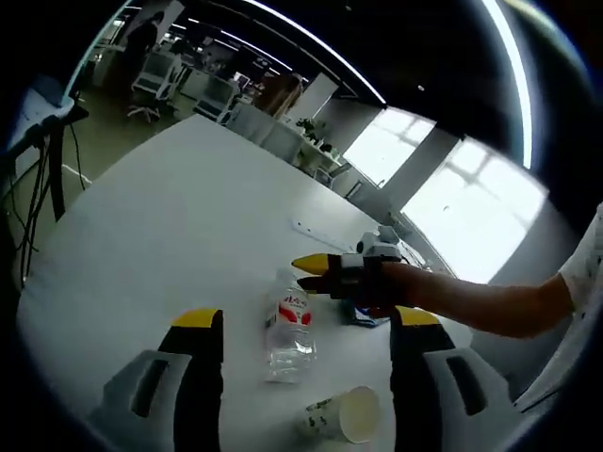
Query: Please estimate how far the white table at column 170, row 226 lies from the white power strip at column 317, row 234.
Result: 0.414 m
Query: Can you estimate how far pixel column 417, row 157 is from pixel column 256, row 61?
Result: 3.121 m
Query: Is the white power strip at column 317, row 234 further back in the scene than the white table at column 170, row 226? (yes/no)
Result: Yes
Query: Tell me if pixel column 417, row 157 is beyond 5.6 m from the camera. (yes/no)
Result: No
